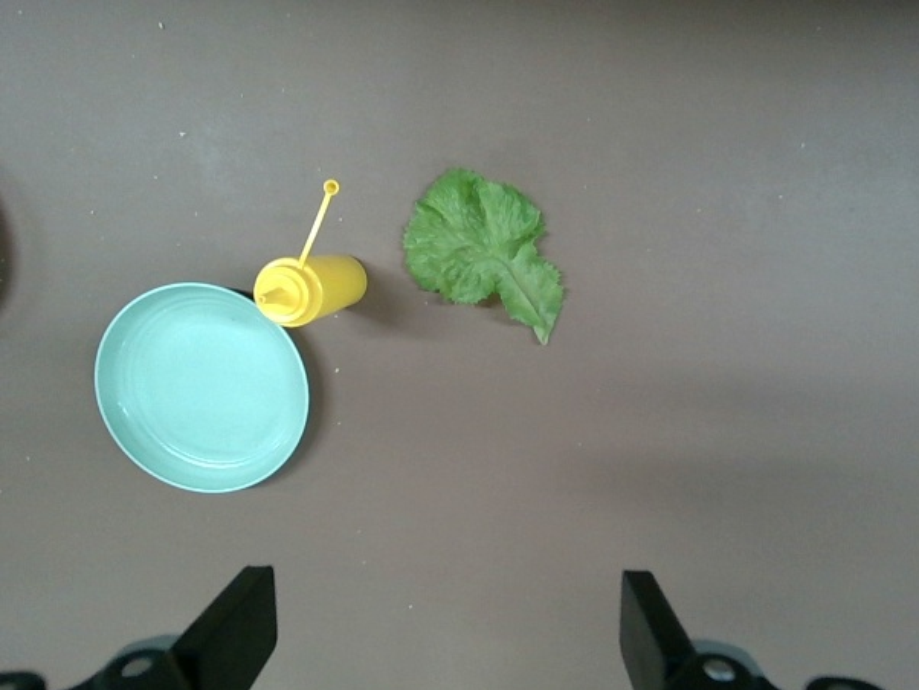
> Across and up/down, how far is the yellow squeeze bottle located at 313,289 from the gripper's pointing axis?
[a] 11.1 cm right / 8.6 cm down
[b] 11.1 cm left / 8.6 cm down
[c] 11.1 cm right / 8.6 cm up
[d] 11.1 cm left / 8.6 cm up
[d]
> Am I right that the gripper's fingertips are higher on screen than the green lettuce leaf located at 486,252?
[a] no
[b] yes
[a]
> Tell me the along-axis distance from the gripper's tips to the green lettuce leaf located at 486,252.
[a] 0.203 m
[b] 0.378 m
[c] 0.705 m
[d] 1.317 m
[b]
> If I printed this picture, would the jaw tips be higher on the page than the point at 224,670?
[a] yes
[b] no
[a]
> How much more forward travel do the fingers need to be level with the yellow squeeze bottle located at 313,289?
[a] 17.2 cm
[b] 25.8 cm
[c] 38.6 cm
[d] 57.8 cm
[b]
